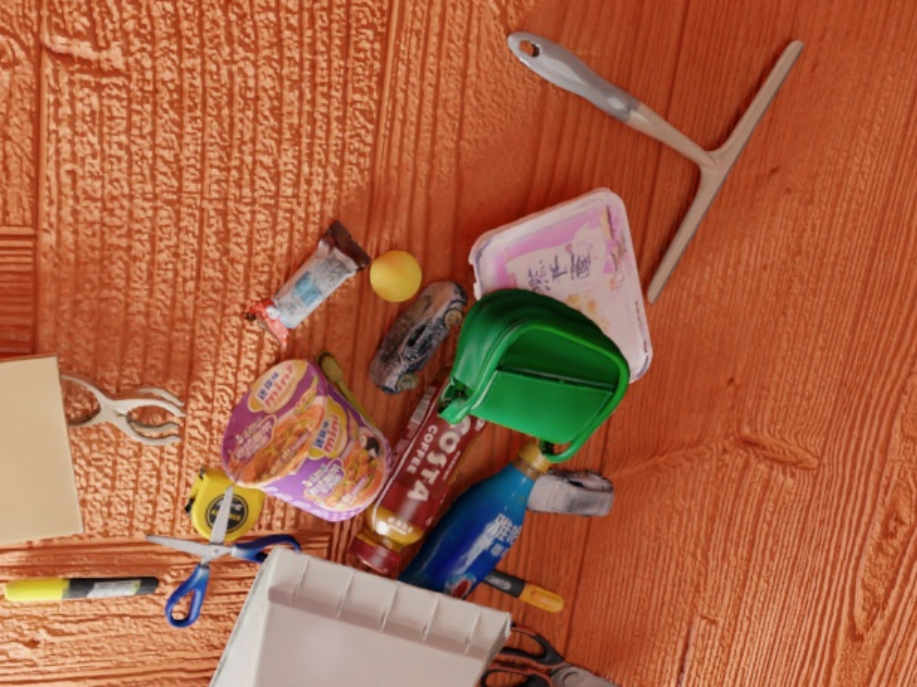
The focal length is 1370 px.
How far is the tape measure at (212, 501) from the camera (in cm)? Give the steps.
Opposite edges: (189, 492), (256, 524)
Real span: about 6.0 cm
Span in pixels = sqrt((256 - 189)^2 + (524 - 492)^2) = 74 px
Distance from the camera = focal length * real span / span in pixels = 1370 * 6.0 / 74 = 111.1 cm
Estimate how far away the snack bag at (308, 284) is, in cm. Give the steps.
Opposite edges: (354, 239), (266, 330)
Real span: about 9.8 cm
Span in pixels = sqrt((354 - 266)^2 + (330 - 239)^2) = 127 px
Distance from the camera = focal length * real span / span in pixels = 1370 * 9.8 / 127 = 105.7 cm
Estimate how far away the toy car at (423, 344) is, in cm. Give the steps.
Opposite edges: (455, 282), (378, 388)
Real span: about 10.5 cm
Span in pixels = sqrt((455 - 378)^2 + (388 - 282)^2) = 131 px
Distance from the camera = focal length * real span / span in pixels = 1370 * 10.5 / 131 = 109.8 cm
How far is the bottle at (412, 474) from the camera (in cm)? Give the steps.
Opposite edges: (449, 368), (351, 556)
Real span: about 17.4 cm
Span in pixels = sqrt((449 - 351)^2 + (556 - 368)^2) = 212 px
Distance from the camera = focal length * real span / span in pixels = 1370 * 17.4 / 212 = 112.4 cm
